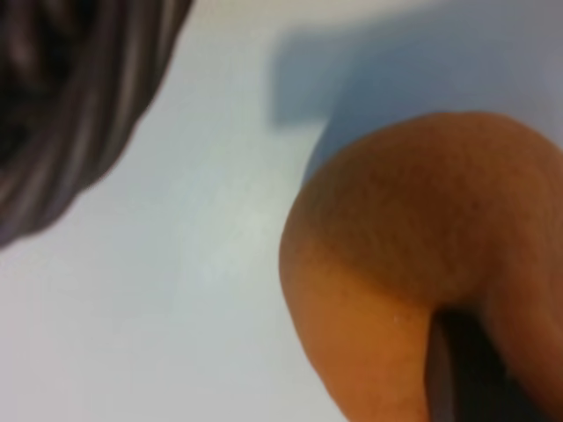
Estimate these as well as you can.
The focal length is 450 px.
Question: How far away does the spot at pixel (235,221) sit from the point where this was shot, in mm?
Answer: 138 millimetres.

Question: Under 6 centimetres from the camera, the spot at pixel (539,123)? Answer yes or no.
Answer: No.

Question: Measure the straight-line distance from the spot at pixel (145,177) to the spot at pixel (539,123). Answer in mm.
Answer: 113 millimetres.

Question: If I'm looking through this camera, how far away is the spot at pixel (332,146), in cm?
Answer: 13.0 centimetres.

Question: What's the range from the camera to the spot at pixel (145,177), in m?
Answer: 0.136 metres.

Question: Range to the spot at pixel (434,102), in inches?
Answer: 4.9 inches.

